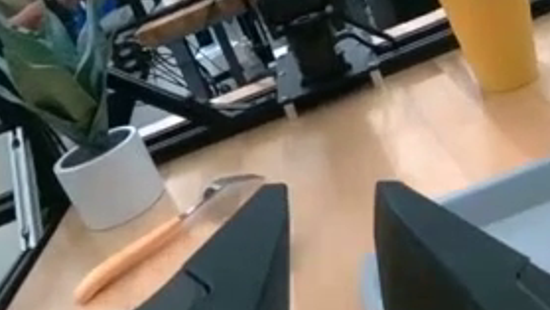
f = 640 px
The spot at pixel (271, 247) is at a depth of 80 mm.
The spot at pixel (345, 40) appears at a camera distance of 837 mm.
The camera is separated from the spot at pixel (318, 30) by 750 mm.
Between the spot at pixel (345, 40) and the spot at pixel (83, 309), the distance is 477 mm.
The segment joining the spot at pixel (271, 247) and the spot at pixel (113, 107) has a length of 728 mm.
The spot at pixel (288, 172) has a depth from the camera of 622 mm.
